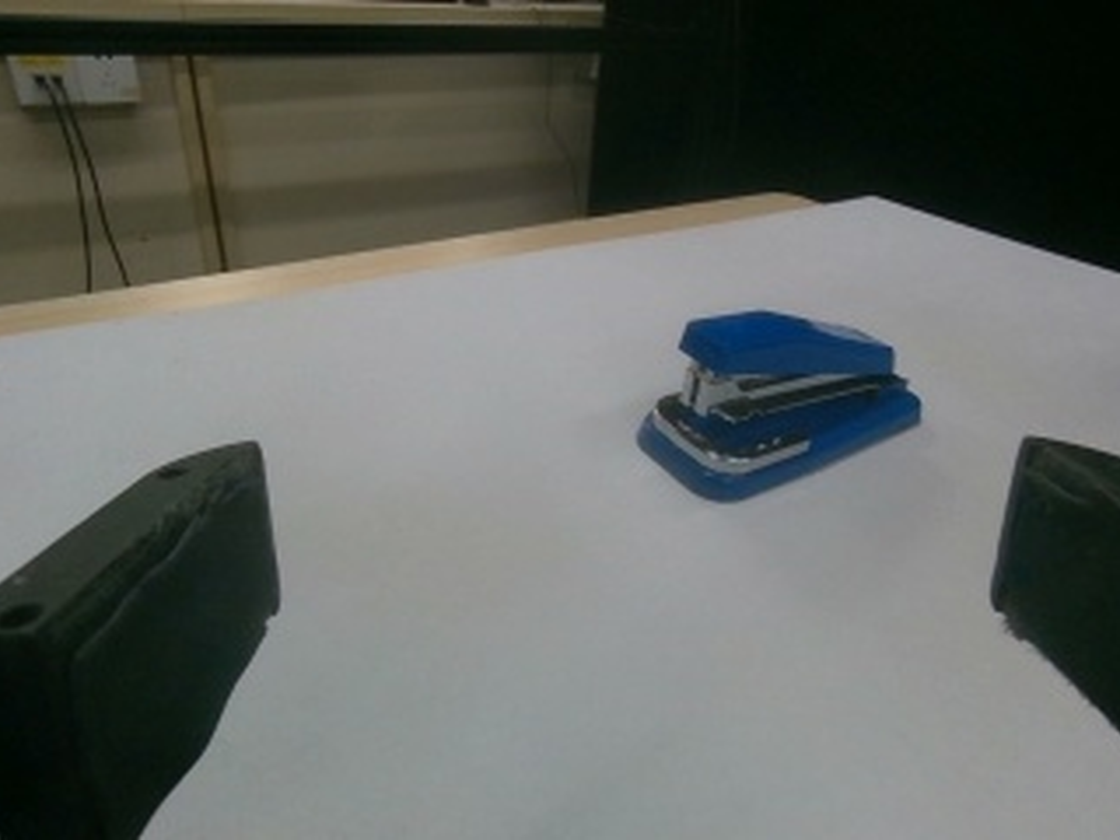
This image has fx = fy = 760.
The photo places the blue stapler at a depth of 0.314 m.
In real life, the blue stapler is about 0.113 m long.
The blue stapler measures 0.069 m across.
